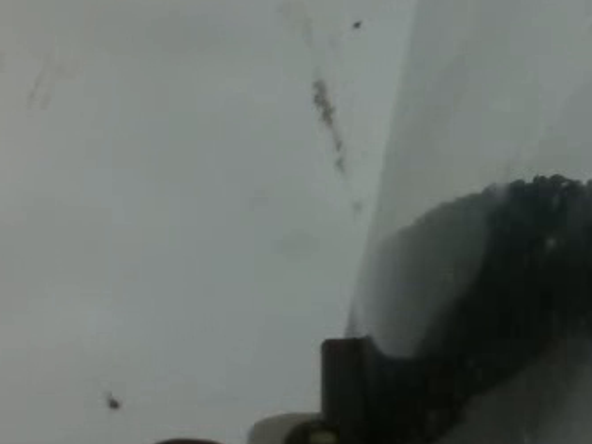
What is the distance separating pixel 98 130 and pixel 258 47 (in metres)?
0.065

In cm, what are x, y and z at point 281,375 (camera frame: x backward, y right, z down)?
(-29.7, -0.4, 4.2)

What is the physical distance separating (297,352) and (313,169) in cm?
6.6

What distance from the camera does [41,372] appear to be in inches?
11.63

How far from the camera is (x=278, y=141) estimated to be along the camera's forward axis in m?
0.347

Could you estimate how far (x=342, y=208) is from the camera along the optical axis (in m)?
0.332

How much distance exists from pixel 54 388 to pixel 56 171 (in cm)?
7.5

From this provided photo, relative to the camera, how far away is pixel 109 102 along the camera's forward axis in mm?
355

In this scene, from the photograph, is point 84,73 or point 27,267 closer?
point 27,267

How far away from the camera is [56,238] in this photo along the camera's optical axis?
0.321 m

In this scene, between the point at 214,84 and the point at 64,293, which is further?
the point at 214,84

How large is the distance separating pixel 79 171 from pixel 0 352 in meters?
0.065

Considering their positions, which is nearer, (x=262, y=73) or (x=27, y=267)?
(x=27, y=267)

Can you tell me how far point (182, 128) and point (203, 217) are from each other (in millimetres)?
37

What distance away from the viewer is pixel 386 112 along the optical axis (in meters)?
0.356

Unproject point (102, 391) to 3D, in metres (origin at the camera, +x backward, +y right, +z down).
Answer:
(-0.292, -0.052, 0.046)

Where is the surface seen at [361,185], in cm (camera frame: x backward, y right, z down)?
(-33.7, 2.1, -1.1)

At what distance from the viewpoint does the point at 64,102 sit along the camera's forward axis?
1.161 feet

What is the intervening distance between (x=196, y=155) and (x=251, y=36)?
2.27 inches

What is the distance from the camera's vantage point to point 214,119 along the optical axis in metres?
0.352

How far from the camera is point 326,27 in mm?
380
